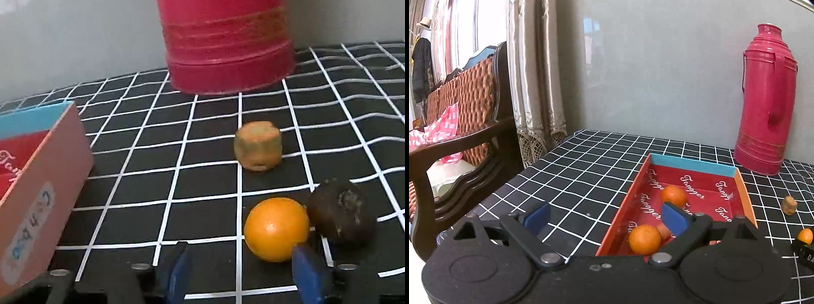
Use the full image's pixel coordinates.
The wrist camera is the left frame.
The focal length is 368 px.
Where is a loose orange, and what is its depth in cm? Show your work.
Position in the image: (275, 229)
Endpoints: (243, 229), (309, 229)
Size in the image = 309 - 243 = 66 px
Real size ~ 3.2 cm
Depth = focal length * real size / size in the image = 368 * 3.2 / 66 = 17.8 cm
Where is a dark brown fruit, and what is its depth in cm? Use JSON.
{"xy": [343, 218], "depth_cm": 17.2}
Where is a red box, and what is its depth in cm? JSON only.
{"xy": [46, 196], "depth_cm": 20.3}
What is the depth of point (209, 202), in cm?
23.1
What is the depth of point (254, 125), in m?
0.256
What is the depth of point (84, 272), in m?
0.190
